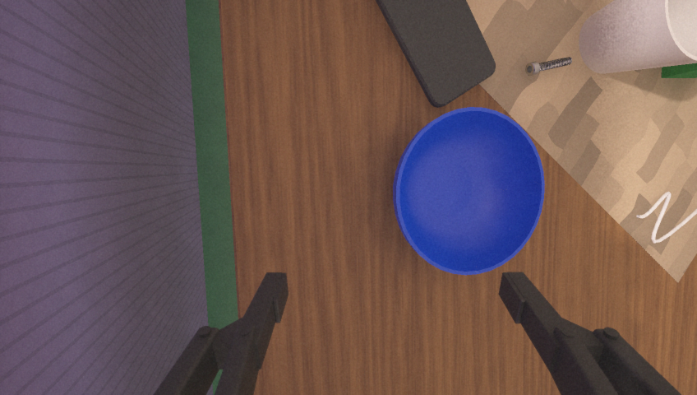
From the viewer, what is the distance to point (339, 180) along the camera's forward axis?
303 mm

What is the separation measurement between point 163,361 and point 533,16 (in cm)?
64.3

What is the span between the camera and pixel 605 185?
374 mm

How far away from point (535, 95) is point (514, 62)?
40mm

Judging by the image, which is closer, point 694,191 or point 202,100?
point 694,191

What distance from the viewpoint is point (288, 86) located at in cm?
28.6

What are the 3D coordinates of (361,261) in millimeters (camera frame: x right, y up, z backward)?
(12, -58, -314)

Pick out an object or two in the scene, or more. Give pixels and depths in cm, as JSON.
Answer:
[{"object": "bowl", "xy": [468, 191], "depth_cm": 33.0}, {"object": "phone", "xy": [440, 45], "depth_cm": 30.6}, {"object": "bolt", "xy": [547, 65], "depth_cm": 33.3}, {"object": "cup", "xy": [639, 35], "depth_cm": 28.9}]

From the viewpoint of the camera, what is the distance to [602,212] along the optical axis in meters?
0.377

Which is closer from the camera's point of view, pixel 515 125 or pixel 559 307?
pixel 515 125

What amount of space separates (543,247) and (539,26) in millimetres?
224

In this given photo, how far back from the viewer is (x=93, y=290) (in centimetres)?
31.5

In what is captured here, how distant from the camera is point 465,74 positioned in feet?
1.031

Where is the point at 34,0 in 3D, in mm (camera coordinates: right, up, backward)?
(-233, 146, -253)

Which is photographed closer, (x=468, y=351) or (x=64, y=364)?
(x=64, y=364)

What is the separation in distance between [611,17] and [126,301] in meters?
0.571

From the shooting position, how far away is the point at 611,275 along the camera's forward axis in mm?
388

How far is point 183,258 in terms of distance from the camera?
65.7cm
